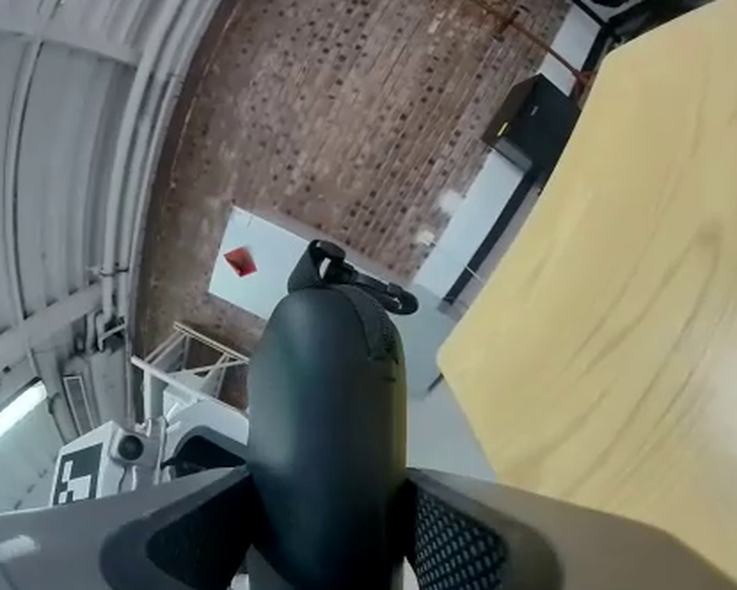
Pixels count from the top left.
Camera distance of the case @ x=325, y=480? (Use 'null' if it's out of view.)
roughly 6 centimeters
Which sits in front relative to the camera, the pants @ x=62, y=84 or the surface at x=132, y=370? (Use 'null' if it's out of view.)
null
